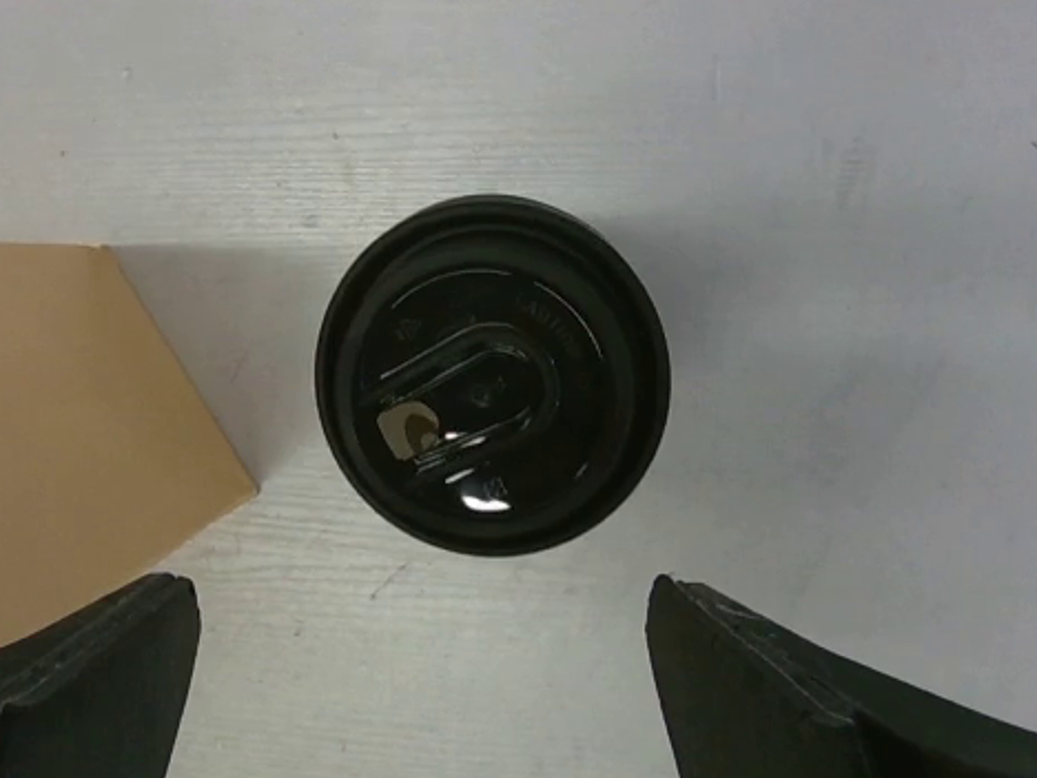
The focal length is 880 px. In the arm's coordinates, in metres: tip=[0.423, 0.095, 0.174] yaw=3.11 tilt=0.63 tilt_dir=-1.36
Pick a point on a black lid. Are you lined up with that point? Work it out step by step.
Black lid: pixel (495, 355)
Where the gripper would land if it went straight down: (456, 450)
Error right in the picture ≈ 0.009 m
Error up in the picture ≈ 0.022 m
Picture right, in the arm's axes = (cos(yaw), sin(yaw)) = (cos(3.11), sin(3.11)) = (-1.000, 0.032)
Picture up, in the arm's axes = (-sin(yaw), cos(yaw)) = (-0.032, -1.000)
Move = error right × picture right + error up × picture up = 0.009 × (-1.000, 0.032) + 0.022 × (-0.032, -1.000) = (-0.010, -0.022) m
Target = tip + move = (0.423, 0.095) + (-0.010, -0.022) = (0.413, 0.073) m
Distance to move = √((-0.010)² + (-0.022)²) = 0.024 m
Lined up (within 0.02 m)? 0.024 ≥ 0.02, so no
